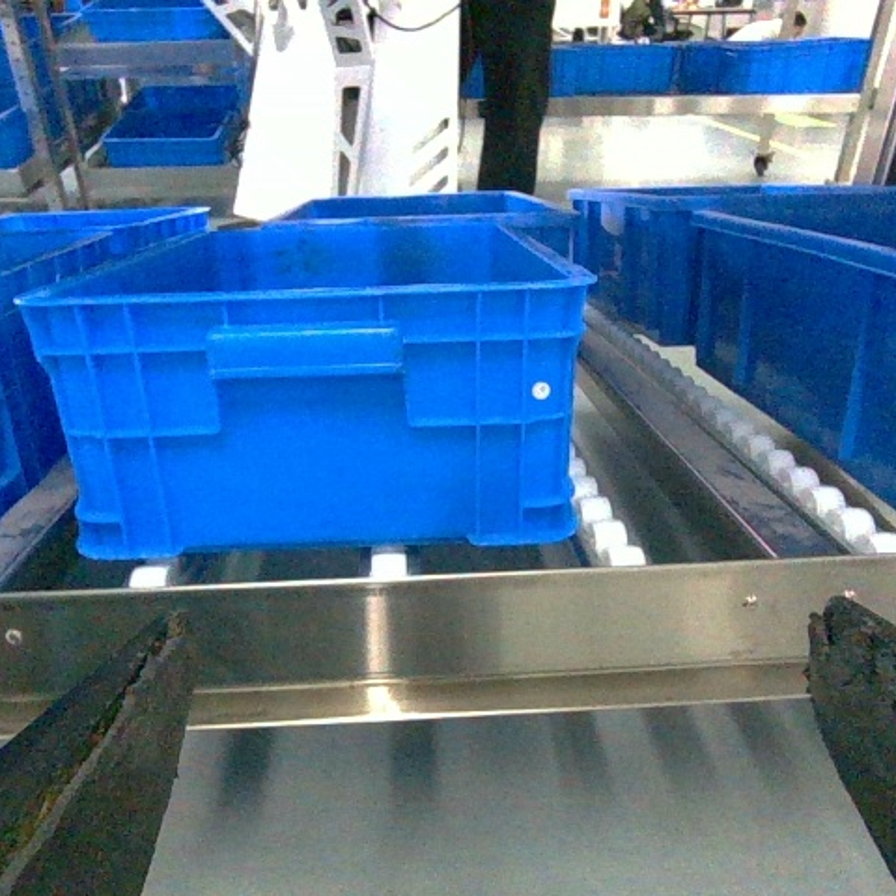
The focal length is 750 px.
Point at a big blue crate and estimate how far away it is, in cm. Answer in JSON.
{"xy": [350, 383], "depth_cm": 42.4}
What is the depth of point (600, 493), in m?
0.608
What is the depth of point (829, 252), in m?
0.569
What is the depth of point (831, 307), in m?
0.588
